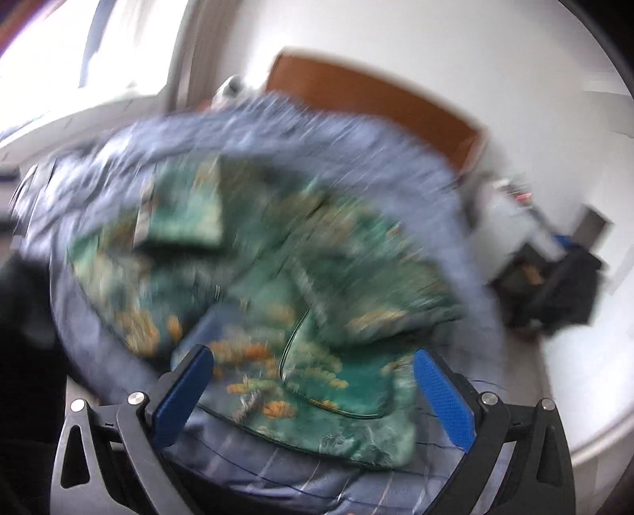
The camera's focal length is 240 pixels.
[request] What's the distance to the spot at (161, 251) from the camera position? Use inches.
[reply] 12.1 in.
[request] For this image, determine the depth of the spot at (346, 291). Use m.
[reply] 0.358 m.
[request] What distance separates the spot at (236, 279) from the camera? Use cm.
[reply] 32.7 cm.
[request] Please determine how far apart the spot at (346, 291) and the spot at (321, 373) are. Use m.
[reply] 0.136 m.
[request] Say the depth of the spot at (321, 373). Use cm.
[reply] 26.1 cm.
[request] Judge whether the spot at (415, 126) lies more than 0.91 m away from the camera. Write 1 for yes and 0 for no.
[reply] 1
